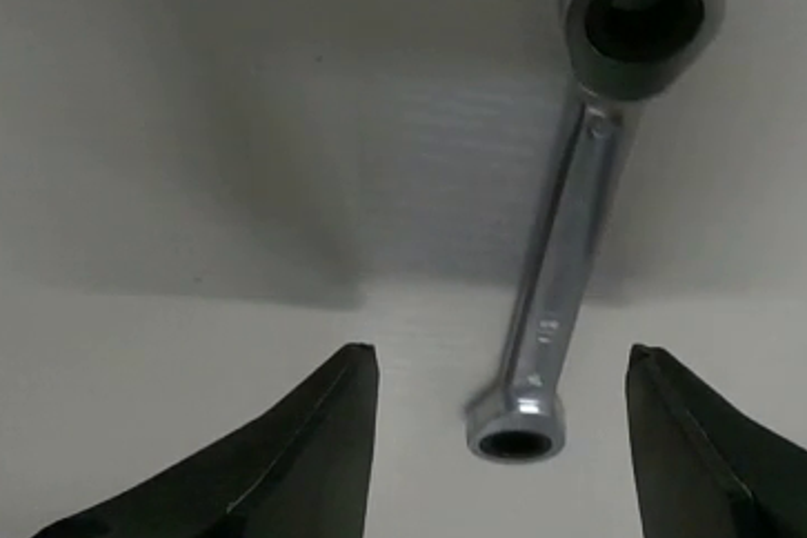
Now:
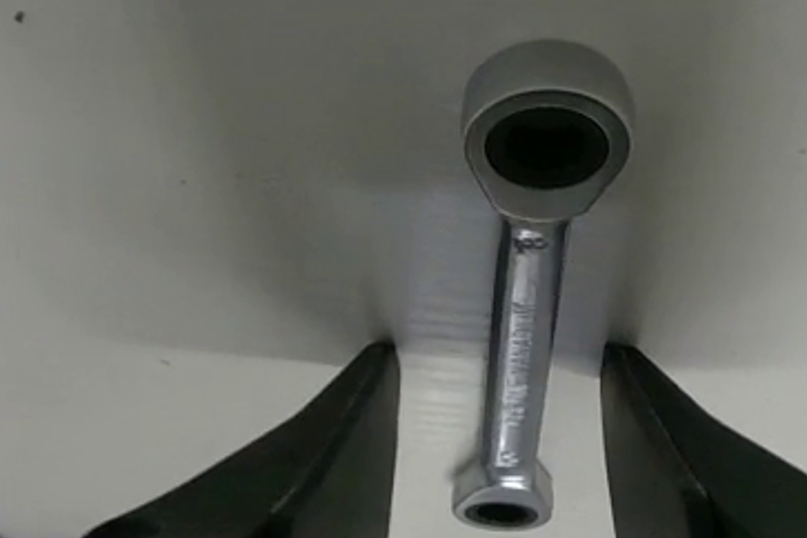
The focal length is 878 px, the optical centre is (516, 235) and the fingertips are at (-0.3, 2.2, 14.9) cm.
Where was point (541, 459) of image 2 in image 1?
[559, 390]
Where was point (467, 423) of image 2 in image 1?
[491, 345]
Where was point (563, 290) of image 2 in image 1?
[613, 187]
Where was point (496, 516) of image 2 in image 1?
[510, 448]
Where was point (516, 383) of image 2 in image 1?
[555, 292]
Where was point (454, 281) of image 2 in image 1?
[497, 182]
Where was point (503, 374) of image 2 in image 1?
[543, 282]
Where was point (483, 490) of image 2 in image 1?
[501, 417]
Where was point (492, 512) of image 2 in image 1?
[506, 442]
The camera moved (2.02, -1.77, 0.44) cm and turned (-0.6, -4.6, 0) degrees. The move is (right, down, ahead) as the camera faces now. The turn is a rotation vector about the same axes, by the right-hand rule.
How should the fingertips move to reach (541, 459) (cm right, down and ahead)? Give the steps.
In image 1: (559, 390)
Lens distortion: small
With the camera's turn undone = (559, 390) rotated by (0.6, 4.6, 0) degrees = (630, 382)
Parallax in x = 630 - 541 = 89 px
Pixels from centre = 630 - 516 = 114 px
Depth = (focal length * move right - pixels from centre * move ahead) / parallax = (878 * 2.02 - 114 * 0.44) / 89 = (1773.56 - 50.16) / 89 = 1723.4 / 89 = 19.4 cm
Right of the camera = (x - centre x) * depth / focal length = (541 - 516) * 19.4 / 878 = 0.6 cm
Down from the camera = (y - centre y) * depth / focal length = (459 - 235) * 19.4 / 878 = 4.9 cm
Offset = (right, down, depth) - fingertips = (0.6, 4.9, 19.4) - (-0.3, 2.2, 14.9) = (0.9, 2.7, 4.5) cm
Would closing now pinch that exact spot? no
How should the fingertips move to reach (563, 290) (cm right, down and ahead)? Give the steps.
In image 1: (613, 187)
Lens distortion: small
With the camera's turn undone = (613, 187) rotated by (0.6, 4.6, 0) degrees = (685, 177)
Parallax in x = 685 - 563 = 122 px
Pixels from centre = 685 - 516 = 169 px
Depth = (focal length * move right - pixels from centre * move ahead) / parallax = (878 * 2.02 - 169 * 0.44) / 122 = (1773.56 - 74.36) / 122 = 1699.2 / 122 = 13.9 cm
Right of the camera = (x - centre x) * depth / focal length = (563 - 516) * 13.9 / 878 = 0.7 cm
Down from the camera = (y - centre y) * depth / focal length = (290 - 235) * 13.9 / 878 = 0.9 cm
Offset = (right, down, depth) - fingertips = (0.7, 0.9, 13.9) - (-0.3, 2.2, 14.9) = (1.0, -1.3, -1.0) cm
Would closing now pinch that exact spot? maybe
